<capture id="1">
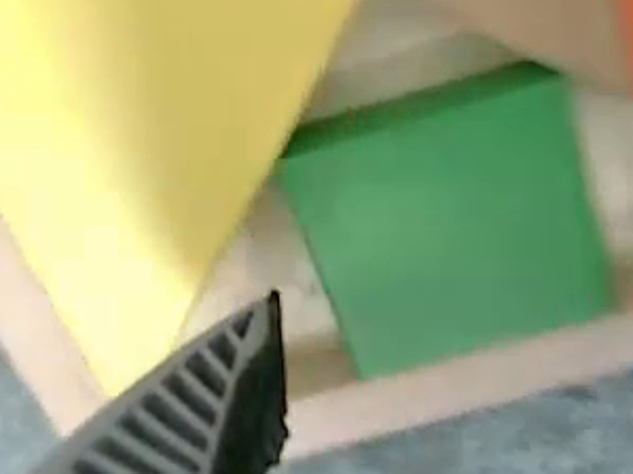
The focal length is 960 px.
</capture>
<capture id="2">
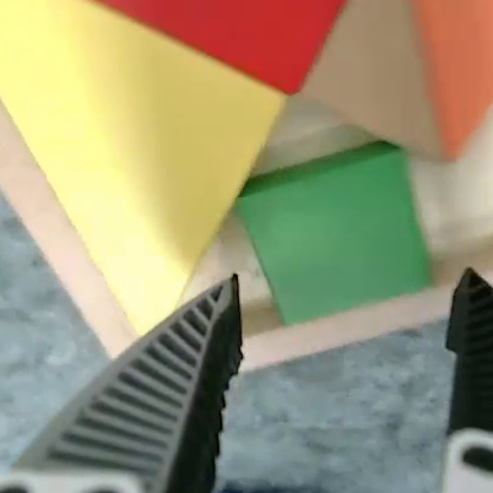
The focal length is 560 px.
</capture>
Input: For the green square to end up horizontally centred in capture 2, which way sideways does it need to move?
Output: left
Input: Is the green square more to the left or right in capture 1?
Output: right
